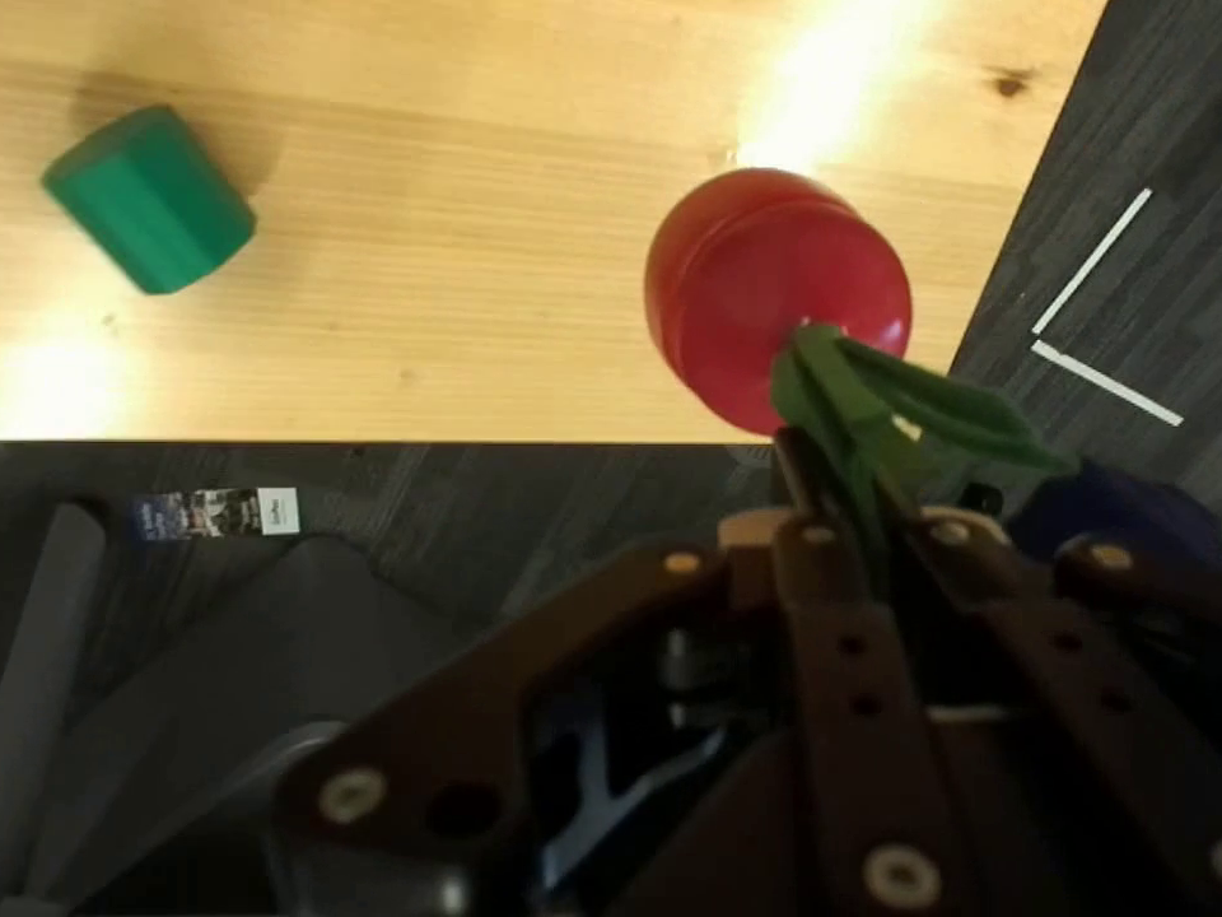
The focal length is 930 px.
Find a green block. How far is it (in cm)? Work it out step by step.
Pixel: (135, 182)
Opposite edges: (98, 244), (207, 158)
Apparent size = √((207 - 98)² + (244 - 158)²) = 139 px
True size ≈ 3.7 cm
Distance = focal length · true size / apparent size = 930 · 3.7 / 139 = 24.8 cm
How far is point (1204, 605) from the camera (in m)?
0.110
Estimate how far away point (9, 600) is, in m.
1.312
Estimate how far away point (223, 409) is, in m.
0.328
